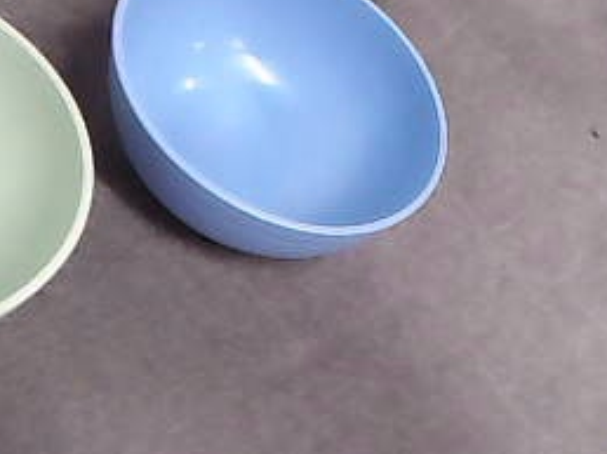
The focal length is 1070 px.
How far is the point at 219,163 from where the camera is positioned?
1.441 ft

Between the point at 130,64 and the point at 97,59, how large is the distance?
0.044 meters

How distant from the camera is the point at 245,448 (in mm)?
379

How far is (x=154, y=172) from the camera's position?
1.264ft

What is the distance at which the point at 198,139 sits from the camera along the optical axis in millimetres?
440

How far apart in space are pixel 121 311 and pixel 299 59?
144 millimetres

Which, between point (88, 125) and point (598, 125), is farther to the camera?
point (598, 125)

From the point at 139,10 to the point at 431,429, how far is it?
19.6 cm

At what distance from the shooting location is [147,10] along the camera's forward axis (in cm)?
41.5

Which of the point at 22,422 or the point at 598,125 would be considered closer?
the point at 22,422

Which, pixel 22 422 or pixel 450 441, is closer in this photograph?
pixel 22 422

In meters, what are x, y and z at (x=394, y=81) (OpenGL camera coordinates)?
(0.039, 0.062, -0.454)

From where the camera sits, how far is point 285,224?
368 millimetres

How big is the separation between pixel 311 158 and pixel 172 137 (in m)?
0.061

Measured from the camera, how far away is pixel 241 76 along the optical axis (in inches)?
18.17

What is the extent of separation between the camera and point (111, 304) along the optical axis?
0.389 metres

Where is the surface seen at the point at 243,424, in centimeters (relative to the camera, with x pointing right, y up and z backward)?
(-2.2, -7.1, -38.4)

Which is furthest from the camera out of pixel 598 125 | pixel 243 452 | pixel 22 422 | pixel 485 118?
pixel 598 125

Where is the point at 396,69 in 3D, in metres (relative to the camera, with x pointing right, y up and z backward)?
(0.039, 0.067, -0.454)

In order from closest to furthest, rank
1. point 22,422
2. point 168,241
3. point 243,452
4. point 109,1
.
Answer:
point 22,422 → point 243,452 → point 168,241 → point 109,1

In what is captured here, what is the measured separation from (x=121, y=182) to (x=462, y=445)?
16.9 cm

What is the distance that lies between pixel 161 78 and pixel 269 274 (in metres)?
0.090

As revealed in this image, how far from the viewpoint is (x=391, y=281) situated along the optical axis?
450 mm
